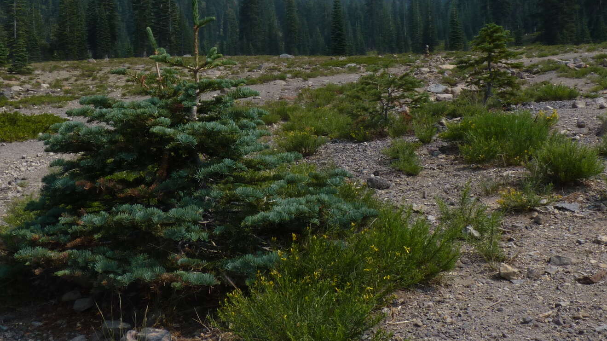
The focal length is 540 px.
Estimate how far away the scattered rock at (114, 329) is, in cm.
431.2
